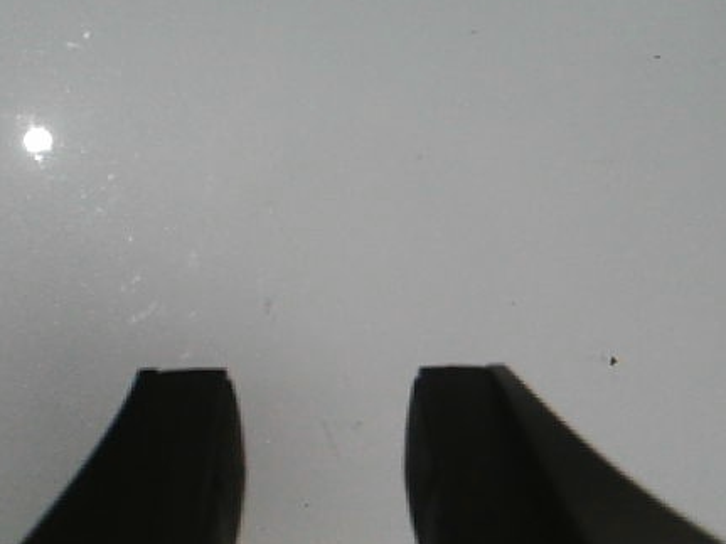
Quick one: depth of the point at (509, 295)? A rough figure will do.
0.38 m
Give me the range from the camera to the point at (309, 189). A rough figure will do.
0.38 m
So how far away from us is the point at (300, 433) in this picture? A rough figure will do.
0.34 m
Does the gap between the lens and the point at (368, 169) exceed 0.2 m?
Yep
